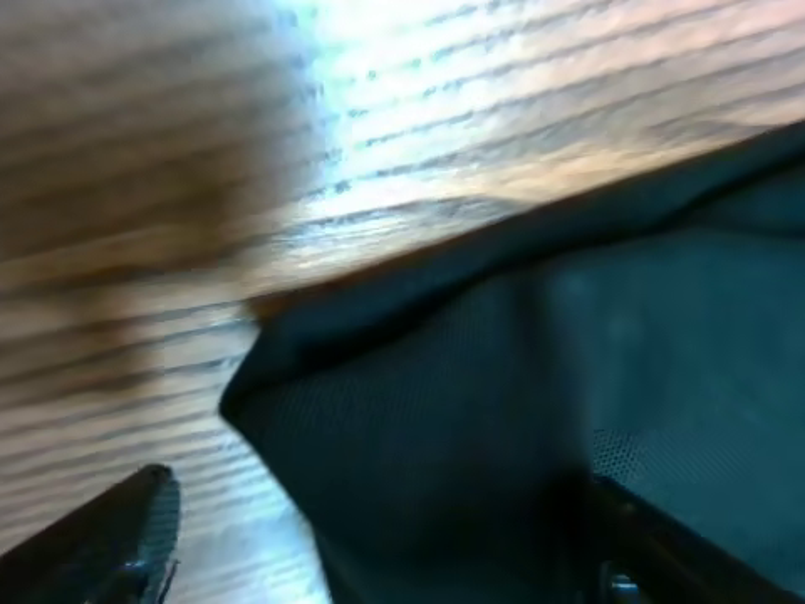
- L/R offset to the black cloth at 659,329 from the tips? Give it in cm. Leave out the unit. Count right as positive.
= +6.3
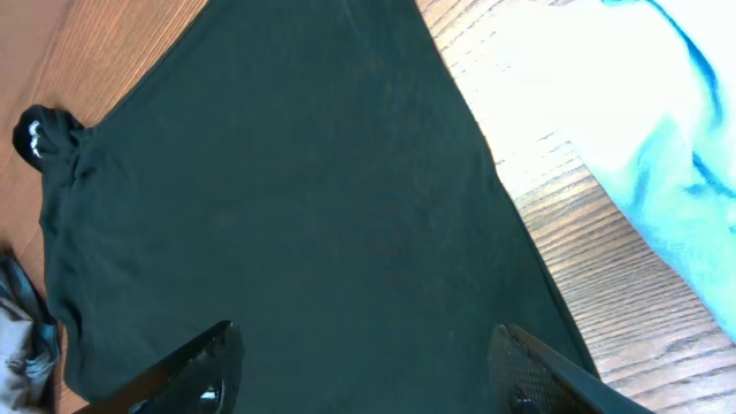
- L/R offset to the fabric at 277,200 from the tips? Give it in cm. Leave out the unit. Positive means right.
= -7.7
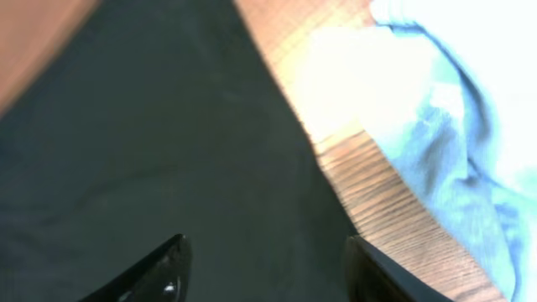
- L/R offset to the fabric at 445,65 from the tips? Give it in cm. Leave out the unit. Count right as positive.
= +9.7
